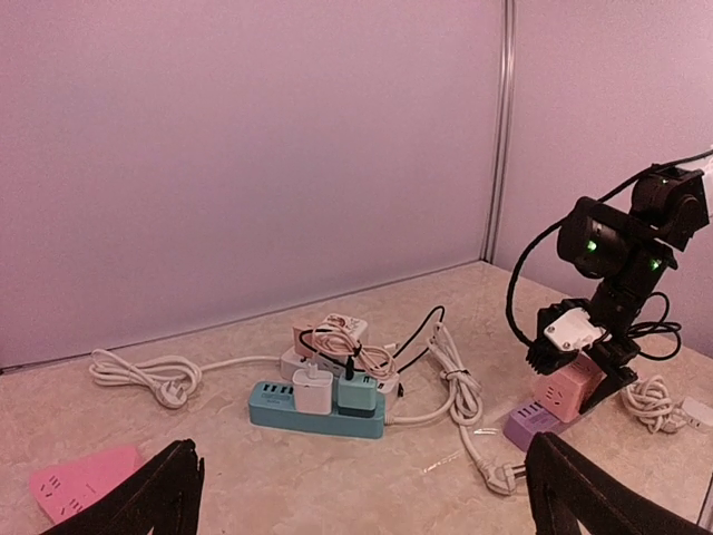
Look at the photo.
### What's the spacing between the jaw tips and the teal power strip?
[A] 0.58 meters
[B] 1.52 meters
[C] 0.94 meters
[D] 0.36 meters
[D]

### Does the pink block at (65, 489) lie closer than 0.2 meters to the tips of the claw?
[A] No
[B] Yes
[A]

